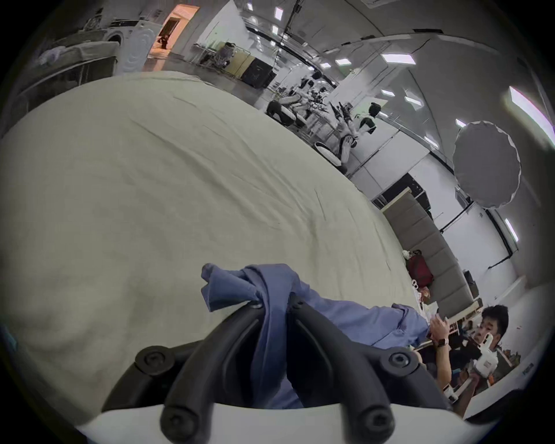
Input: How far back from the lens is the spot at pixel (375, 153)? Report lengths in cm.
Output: 296.8 cm
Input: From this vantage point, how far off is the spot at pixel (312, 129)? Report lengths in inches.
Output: 155.9 in
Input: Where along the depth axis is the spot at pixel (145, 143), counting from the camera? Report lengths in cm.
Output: 18.5 cm
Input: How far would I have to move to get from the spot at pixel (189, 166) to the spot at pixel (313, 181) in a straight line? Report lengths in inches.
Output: 16.0 in
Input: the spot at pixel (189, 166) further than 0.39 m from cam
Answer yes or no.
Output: no
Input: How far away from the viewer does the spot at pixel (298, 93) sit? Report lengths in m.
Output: 2.824 m
